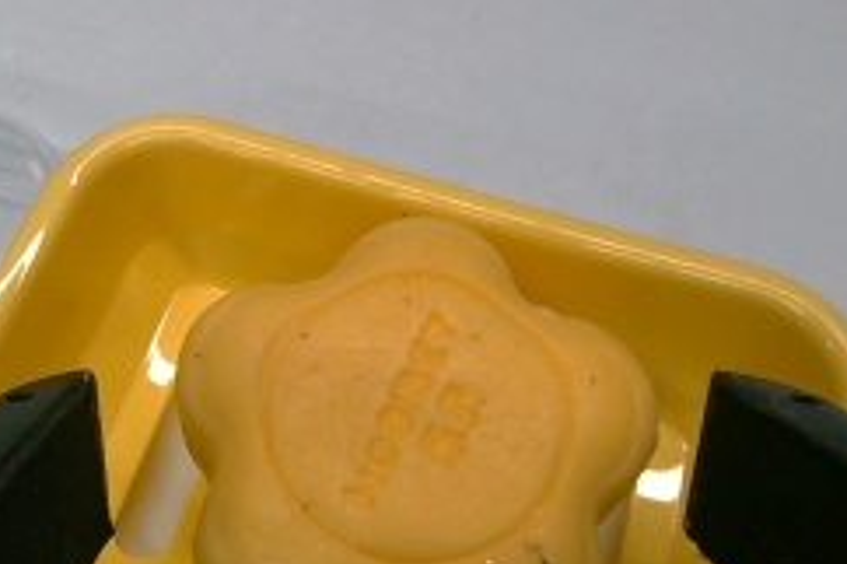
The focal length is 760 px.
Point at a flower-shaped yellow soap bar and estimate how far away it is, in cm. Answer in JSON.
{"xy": [414, 453], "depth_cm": 9.1}
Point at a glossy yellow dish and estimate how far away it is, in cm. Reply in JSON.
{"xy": [117, 176], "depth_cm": 12.2}
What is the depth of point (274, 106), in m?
0.169
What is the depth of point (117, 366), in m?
0.132
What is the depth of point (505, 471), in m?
0.090
